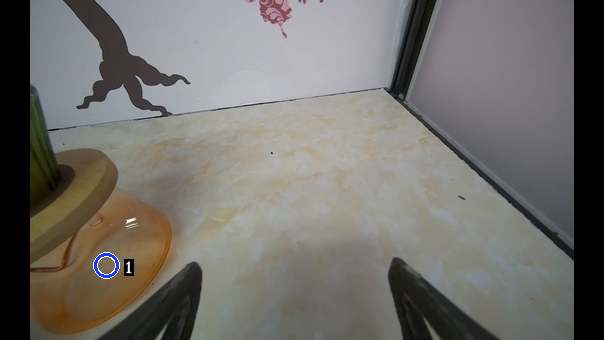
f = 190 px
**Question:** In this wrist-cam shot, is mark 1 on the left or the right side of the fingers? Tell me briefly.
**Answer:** That's left.

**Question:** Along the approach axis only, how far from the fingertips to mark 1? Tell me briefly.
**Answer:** 6.8cm ahead.

